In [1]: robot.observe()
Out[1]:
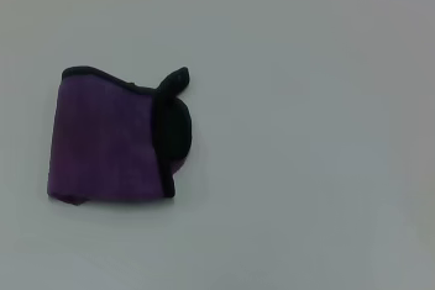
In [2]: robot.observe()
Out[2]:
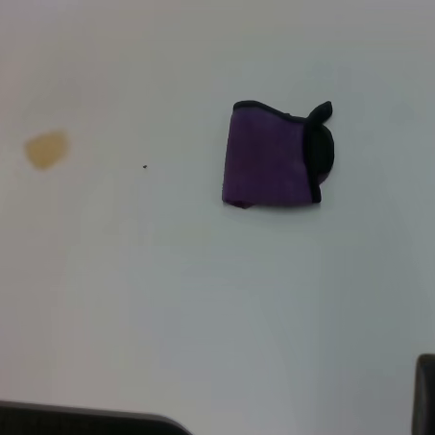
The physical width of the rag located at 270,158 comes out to 113 mm.
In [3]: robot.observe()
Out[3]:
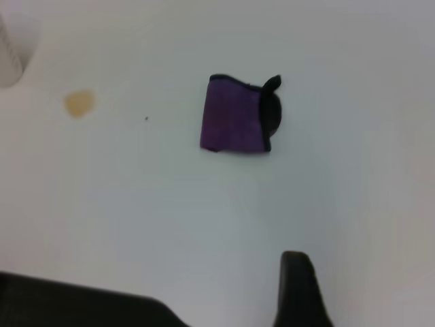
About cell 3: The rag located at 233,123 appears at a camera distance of 562 mm.
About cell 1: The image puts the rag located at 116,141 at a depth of 576 mm.
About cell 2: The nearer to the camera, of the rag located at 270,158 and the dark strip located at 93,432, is the dark strip.
